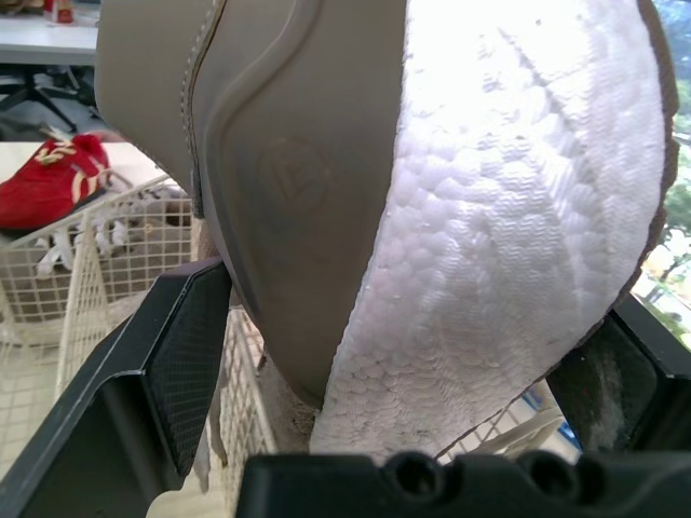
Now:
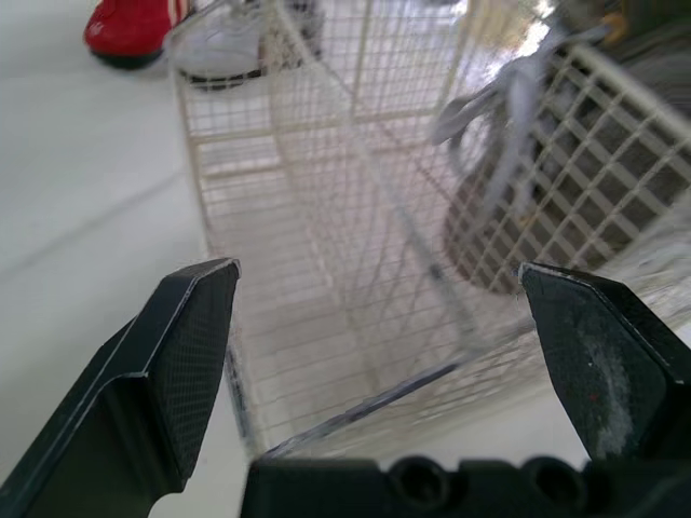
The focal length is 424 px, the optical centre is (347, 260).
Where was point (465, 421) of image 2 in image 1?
out of view
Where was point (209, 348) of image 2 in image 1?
on the gripper
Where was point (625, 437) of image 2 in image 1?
on the gripper
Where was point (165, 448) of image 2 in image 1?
on the gripper
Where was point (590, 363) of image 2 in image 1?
on the gripper
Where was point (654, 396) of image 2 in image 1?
on the gripper
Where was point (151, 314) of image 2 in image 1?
on the gripper
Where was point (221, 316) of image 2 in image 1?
on the gripper
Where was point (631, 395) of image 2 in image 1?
on the gripper
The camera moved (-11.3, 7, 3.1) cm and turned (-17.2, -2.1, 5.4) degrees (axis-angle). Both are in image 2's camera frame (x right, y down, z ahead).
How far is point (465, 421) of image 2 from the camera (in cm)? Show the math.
Match in image 1: out of view, so can't triangulate
Depth by eye ~ 21.3 cm
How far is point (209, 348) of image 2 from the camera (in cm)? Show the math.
Match in image 1: it moves with the camera, so can't triangulate
Depth by eye ~ 8.0 cm
